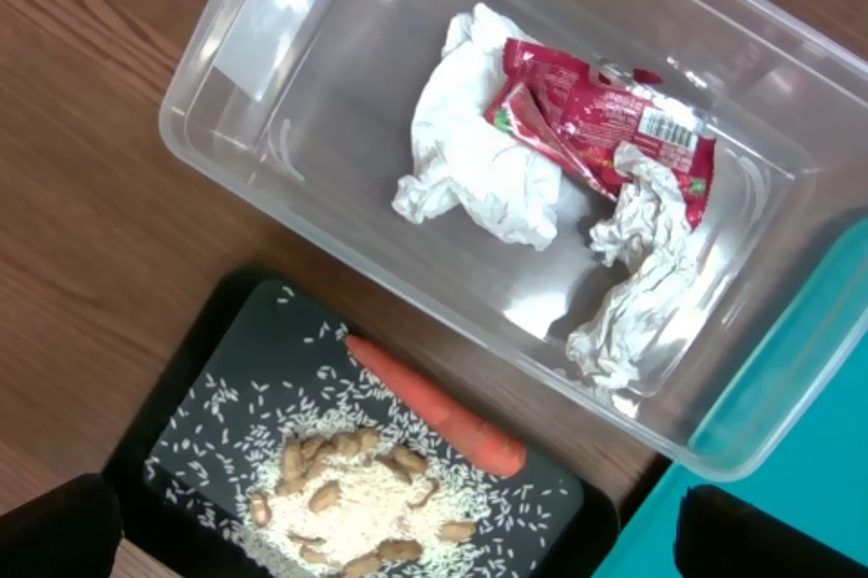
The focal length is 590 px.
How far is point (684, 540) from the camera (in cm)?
9.5
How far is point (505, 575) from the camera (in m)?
0.375
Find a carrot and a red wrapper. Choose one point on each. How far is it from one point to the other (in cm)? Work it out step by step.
Carrot: pixel (483, 443), depth ≈ 34.4 cm
Red wrapper: pixel (575, 109), depth ≈ 30.9 cm
Difference across the image ≈ 19.0 cm
Depth difference = 34.4 - 30.9 = 3.5 cm
Straight-line distance = sqrt(difference across the image^2 + depth difference^2) = sqrt(19.0^2 + 3.5^2) = 19.3 cm
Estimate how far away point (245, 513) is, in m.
0.381
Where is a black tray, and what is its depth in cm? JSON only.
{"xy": [263, 333], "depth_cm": 37.3}
